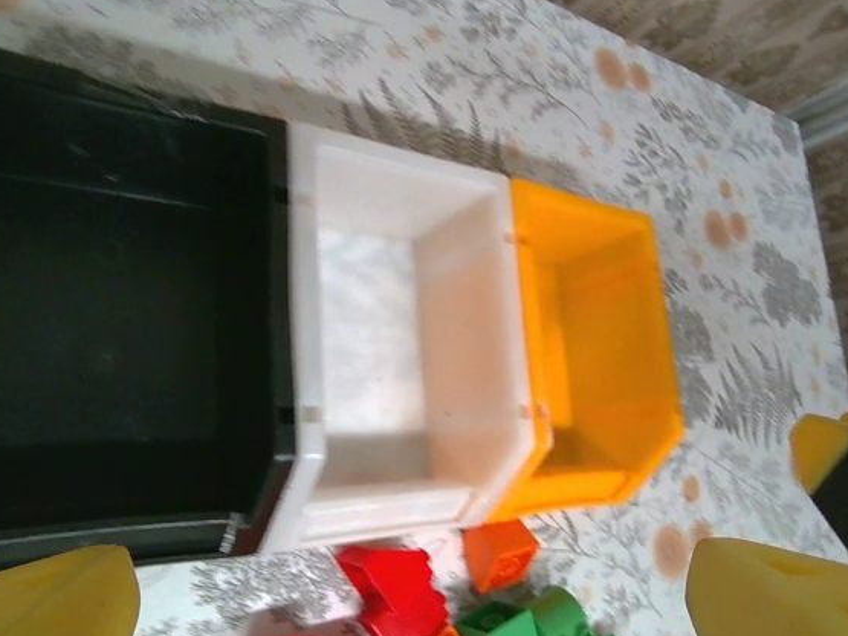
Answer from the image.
**Should the yellow-orange bin near (x=598, y=326) go left or right if it is to be horizontally centred in this photo?**
left

**left or right: gripper position relative to the green lego near (x=498, y=633) in the image?**
left

**Would the gripper fingertips overshoot the orange brick near (x=498, y=549) given a forward move of 30cm? Return a boolean.**
true

**Is the orange brick near (x=498, y=549) left of the robot's gripper in this frame? Return a boolean.**
false

